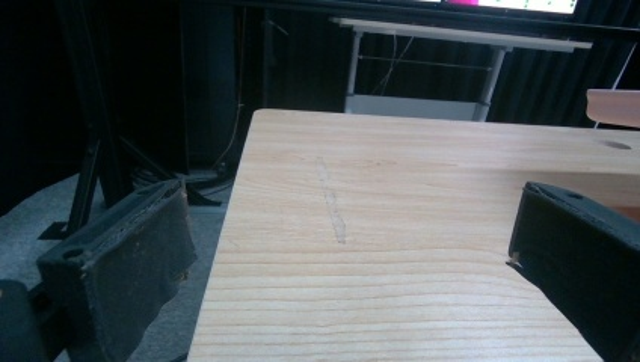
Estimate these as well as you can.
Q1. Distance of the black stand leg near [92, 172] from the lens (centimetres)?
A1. 86.7 cm

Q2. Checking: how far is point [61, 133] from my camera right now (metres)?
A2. 1.131 m

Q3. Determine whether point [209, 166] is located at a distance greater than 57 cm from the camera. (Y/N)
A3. Y

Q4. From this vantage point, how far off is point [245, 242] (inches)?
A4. 9.0 in

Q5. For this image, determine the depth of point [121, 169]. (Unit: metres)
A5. 0.911 m

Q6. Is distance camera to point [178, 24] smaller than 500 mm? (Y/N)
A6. N

